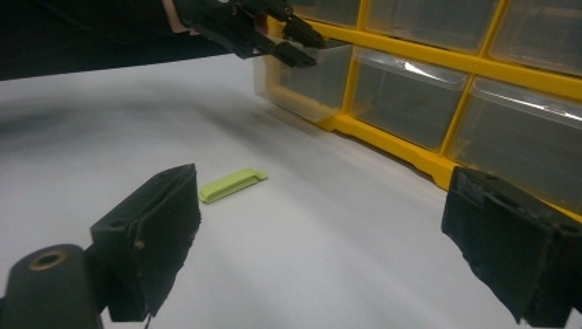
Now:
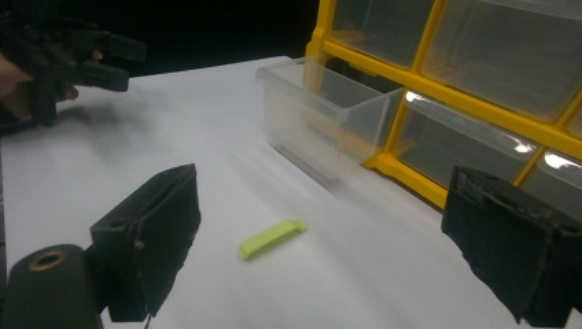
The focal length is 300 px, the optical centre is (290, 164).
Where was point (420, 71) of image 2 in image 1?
[364, 27]
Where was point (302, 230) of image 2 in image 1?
[262, 179]
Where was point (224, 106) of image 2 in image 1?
[191, 90]
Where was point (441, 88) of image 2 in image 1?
[383, 39]
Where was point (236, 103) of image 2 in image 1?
[203, 87]
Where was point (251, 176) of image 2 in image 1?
[215, 141]
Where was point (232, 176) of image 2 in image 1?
[196, 141]
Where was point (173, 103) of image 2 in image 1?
[140, 89]
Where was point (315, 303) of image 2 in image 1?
[272, 234]
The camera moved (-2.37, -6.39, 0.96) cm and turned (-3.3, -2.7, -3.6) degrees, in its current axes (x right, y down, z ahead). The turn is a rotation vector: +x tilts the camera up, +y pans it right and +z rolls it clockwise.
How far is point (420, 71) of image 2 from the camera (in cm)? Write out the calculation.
In image 1: (364, 27)
Lens distortion: small
Without the rotation = (364, 27) rotated by (3.3, 2.7, 3.6) degrees = (391, 9)
Disparity in y = 9 - 71 = -62 px
Pixels from centre = 9 - 164 = -155 px
Depth = (focal length × move down - pixels from centre × move ahead) / disparity = (300 × (-6.39) - (-155) × 0.96) / (-62) = (-1917 - (-148.8)) / (-62) = -1768.2 / (-62) = 28.5 cm
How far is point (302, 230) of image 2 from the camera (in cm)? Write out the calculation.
In image 1: (262, 179)
Lens distortion: small
Without the rotation = (262, 179) rotated by (3.3, 2.7, 3.6) degrees = (276, 160)
Disparity in y = 160 - 230 = -70 px
Pixels from centre = 160 - 164 = -4 px
Depth = (focal length × move down - pixels from centre × move ahead) / disparity = (300 × (-6.39) - (-4) × 0.96) / (-70) = (-1917 - (-3.84)) / (-70) = -1913.16 / (-70) = 27.3 cm
